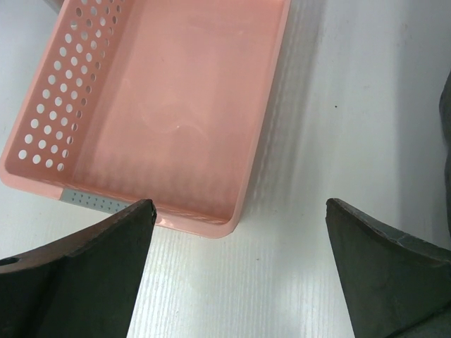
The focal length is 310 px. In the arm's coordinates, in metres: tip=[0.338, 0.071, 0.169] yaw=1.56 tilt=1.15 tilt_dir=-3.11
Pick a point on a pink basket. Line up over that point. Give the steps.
Pink basket: pixel (138, 126)
Where the gripper would land: (254, 227)
Gap right in the picture ≈ -0.128 m
Gap up in the picture ≈ 0.112 m
Picture right, in the arm's axes = (cos(yaw), sin(yaw)) = (cos(1.56), sin(1.56)) = (0.011, 1.000)
Picture up, in the arm's axes = (-sin(yaw), cos(yaw)) = (-1.000, 0.011)
Move = gap right · picture right + gap up · picture up = -0.128 · (0.011, 1.000) + 0.112 · (-1.000, 0.011) = (-0.113, -0.127) m
New position = tip + move = (0.338, 0.071) + (-0.113, -0.127) = (0.225, -0.056) m
Distance to move = √((-0.113)² + (-0.127)²) = 0.170 m
Lined up before moving (within 0.02 m)? 0.170 ≥ 0.02, so no
